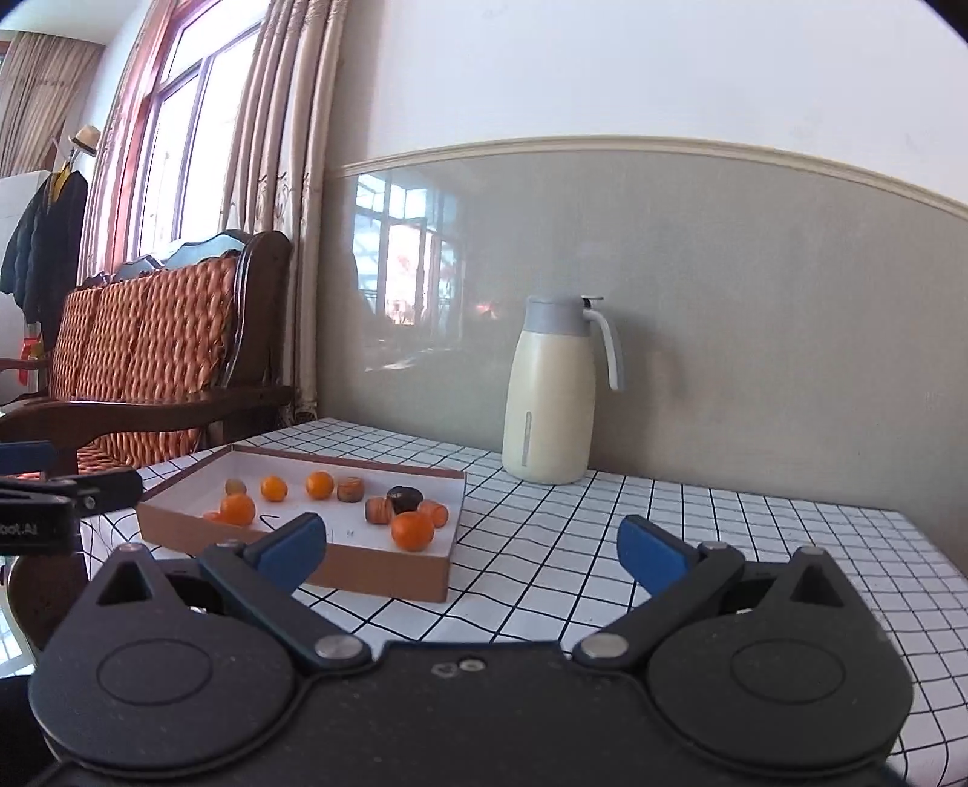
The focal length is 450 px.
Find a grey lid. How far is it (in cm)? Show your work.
Pixel: (559, 315)
Opposite edges: (525, 316), (583, 316)
Span in pixels = 583 − 525 = 58 px
Actual span ≈ 8.6 cm
Depth = focal length × actual span / span in pixels = 450 × 8.6 / 58 = 66.7 cm
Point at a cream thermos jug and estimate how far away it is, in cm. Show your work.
Pixel: (549, 416)
Opposite edges: (554, 484), (576, 296)
Span in pixels = √((576 − 554)² + (484 − 296)²) = 189 px
Actual span ≈ 27.3 cm
Depth = focal length × actual span / span in pixels = 450 × 27.3 / 189 = 65.0 cm
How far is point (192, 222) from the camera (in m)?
1.362
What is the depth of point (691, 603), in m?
0.066
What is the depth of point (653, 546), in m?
0.112
